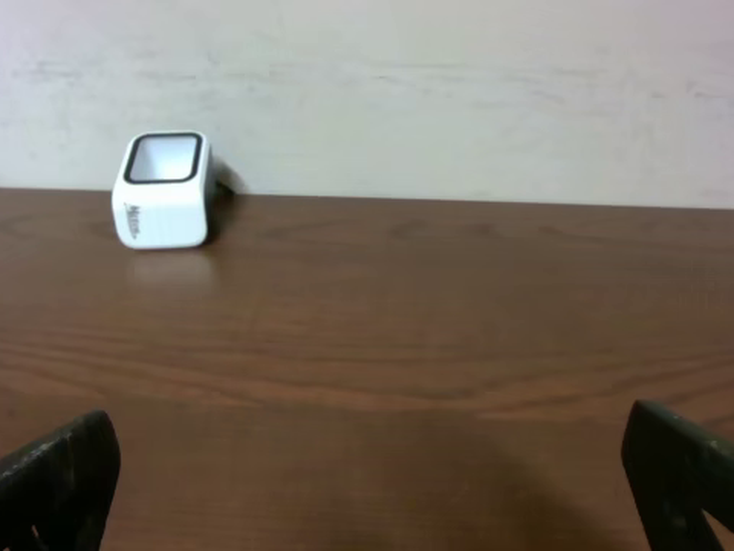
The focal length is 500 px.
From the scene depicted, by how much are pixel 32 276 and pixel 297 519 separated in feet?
1.182

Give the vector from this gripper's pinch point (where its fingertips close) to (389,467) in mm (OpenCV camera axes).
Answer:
(14, 74, 186)

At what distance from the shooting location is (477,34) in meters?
0.501

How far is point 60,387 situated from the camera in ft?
1.090

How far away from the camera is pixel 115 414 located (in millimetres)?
312

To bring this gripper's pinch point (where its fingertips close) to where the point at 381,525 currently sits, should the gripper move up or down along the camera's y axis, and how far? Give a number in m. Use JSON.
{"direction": "down", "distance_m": 0.093}

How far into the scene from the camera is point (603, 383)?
0.340m

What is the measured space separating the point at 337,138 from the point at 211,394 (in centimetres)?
34.4

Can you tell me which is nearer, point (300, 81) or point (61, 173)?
point (300, 81)

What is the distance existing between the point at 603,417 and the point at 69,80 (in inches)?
24.45

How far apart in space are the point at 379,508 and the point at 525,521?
75 mm

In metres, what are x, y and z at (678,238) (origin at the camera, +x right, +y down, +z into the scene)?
(0.331, -0.040, 0.527)

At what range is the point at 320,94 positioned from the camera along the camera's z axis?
541mm

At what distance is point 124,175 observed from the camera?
18.71 inches

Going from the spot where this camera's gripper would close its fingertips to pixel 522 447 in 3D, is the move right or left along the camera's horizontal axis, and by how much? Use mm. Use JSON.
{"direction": "right", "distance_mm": 93}

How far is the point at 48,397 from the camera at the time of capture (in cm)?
32.4

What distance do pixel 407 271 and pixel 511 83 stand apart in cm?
23.9

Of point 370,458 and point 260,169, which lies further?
point 260,169

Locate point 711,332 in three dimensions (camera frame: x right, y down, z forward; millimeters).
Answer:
(271, 45, 390)

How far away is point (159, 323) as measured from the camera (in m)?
0.392

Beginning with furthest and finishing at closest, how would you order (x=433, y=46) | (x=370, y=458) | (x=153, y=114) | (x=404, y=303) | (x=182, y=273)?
(x=153, y=114), (x=433, y=46), (x=182, y=273), (x=404, y=303), (x=370, y=458)

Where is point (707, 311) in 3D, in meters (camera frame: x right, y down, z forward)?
(0.284, 0.030, 0.414)

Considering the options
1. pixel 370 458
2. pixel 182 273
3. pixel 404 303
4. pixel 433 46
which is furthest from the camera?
pixel 433 46

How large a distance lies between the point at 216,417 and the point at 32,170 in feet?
1.621

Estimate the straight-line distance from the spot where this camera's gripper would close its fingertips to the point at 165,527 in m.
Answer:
0.207

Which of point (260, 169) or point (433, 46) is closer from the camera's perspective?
point (433, 46)

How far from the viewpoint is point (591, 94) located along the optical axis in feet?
1.722
